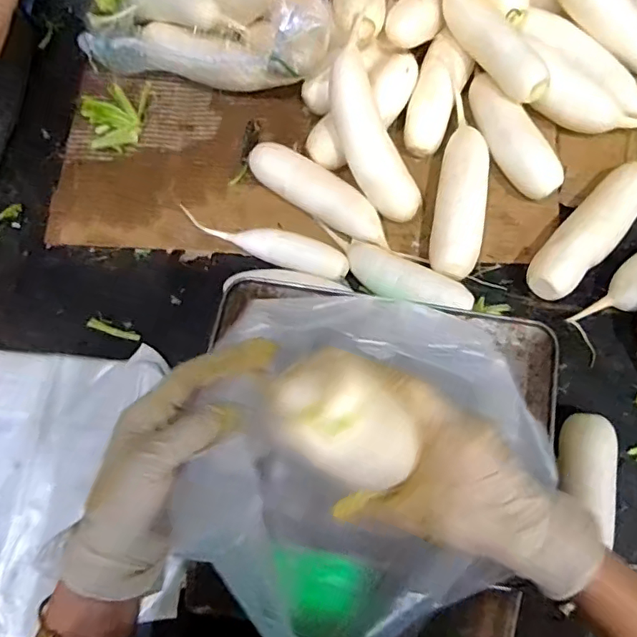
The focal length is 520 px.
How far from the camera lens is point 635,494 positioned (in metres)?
0.523

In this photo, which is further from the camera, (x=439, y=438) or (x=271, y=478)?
(x=271, y=478)

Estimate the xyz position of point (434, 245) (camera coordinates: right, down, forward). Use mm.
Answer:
(137, -85, 596)

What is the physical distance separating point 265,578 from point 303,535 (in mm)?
104

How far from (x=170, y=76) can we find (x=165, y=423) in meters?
0.566

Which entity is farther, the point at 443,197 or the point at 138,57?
the point at 138,57

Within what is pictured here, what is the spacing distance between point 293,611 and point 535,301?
1.376 ft

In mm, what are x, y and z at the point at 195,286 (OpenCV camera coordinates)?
(-145, -38, 645)

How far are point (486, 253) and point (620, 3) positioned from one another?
34.3 cm

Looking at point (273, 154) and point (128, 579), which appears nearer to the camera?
point (128, 579)

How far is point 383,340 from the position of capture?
14.24 inches

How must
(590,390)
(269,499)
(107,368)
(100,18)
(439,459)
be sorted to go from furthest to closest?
1. (100,18)
2. (107,368)
3. (590,390)
4. (269,499)
5. (439,459)

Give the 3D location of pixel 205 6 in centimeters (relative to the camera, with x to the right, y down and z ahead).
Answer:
(-13.0, -36.9, 63.3)

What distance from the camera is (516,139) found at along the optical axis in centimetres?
58.1

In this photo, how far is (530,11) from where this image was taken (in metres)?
0.644

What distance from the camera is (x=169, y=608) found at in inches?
20.74

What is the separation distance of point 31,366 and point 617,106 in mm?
751

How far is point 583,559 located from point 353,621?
17.5 cm

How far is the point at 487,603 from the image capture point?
0.454 metres

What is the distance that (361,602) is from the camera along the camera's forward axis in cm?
38.4

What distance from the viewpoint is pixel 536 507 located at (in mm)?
291

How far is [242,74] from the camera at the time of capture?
640 millimetres

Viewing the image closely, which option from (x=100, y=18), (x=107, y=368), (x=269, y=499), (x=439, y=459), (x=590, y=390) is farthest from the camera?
(x=100, y=18)
